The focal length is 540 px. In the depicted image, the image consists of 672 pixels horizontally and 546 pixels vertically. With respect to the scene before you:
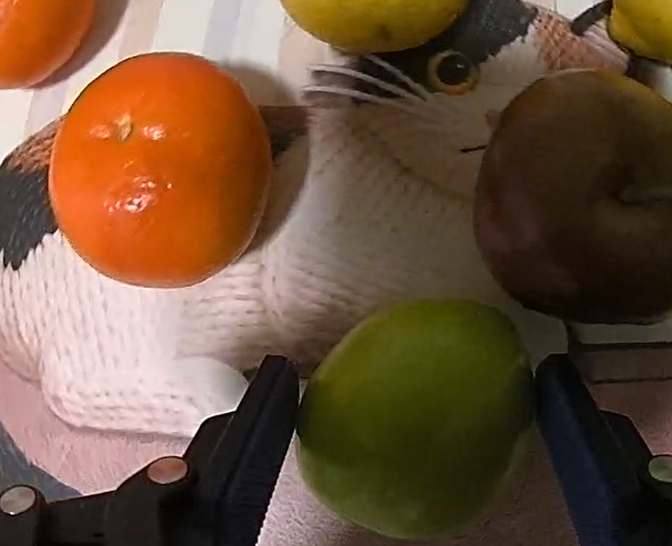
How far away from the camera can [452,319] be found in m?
0.111

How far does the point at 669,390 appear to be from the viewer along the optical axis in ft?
0.464

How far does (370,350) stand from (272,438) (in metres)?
0.027

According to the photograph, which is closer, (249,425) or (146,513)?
(146,513)

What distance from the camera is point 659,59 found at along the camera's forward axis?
0.475ft

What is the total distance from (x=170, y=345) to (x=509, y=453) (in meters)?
0.104

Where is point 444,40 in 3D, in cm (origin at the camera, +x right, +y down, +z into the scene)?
(3.4, -7.6, 16.2)

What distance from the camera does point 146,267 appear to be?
13.1cm

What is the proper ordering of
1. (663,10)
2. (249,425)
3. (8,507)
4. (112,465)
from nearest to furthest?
(8,507)
(249,425)
(663,10)
(112,465)

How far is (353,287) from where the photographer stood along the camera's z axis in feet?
0.511

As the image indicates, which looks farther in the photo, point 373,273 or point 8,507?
point 373,273

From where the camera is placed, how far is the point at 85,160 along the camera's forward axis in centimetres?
12.0

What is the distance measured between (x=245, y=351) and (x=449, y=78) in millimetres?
105

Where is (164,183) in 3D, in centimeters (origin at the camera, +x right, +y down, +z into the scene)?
(-4.0, -2.0, 12.0)

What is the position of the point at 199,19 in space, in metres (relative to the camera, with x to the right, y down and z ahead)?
(-0.051, -0.088, 0.173)

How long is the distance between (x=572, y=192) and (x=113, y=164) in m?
0.103

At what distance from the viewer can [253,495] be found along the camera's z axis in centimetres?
8.6

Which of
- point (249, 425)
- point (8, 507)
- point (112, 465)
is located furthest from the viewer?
point (112, 465)

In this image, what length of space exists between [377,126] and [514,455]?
0.103m

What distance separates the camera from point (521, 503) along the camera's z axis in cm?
14.3

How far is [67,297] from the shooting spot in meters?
0.166

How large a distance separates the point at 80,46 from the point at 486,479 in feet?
0.645

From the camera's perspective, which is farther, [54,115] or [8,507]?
[54,115]
